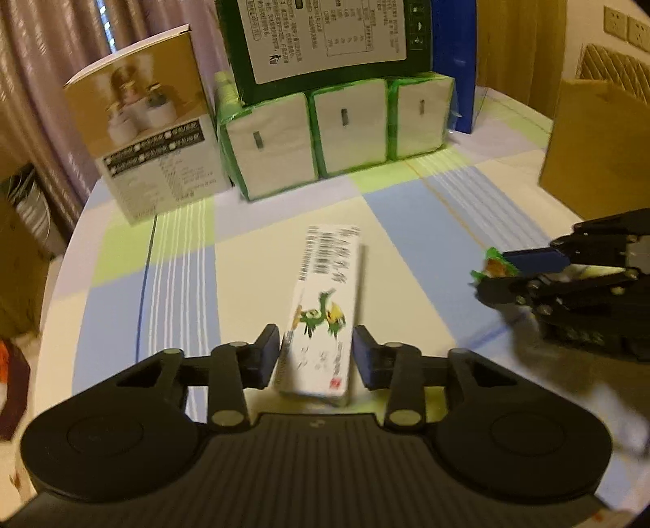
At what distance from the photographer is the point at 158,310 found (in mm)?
222

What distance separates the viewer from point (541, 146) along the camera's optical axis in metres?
0.329

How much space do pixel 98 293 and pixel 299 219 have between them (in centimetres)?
21.3

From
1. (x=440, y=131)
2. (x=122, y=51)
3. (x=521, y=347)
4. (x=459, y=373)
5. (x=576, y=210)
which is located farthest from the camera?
(x=440, y=131)

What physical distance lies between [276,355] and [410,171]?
0.814ft

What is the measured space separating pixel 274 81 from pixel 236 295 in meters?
0.182

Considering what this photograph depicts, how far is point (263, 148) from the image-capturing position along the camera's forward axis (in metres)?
0.264

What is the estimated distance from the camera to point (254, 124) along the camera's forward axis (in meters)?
0.246

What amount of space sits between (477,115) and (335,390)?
0.456 meters

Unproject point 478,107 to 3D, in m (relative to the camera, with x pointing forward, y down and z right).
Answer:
(0.378, -0.232, 0.248)

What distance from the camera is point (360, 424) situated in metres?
0.060

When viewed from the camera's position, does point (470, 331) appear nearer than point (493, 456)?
No

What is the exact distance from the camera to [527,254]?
17.5 cm

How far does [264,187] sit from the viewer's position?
293mm

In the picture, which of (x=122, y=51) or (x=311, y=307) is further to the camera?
(x=122, y=51)

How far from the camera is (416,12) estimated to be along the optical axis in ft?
0.690

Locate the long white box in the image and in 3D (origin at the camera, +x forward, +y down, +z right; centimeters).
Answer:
[325,309], at (16.8, 2.9, 0.5)

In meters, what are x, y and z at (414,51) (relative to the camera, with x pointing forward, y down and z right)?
(0.241, -0.207, 0.097)
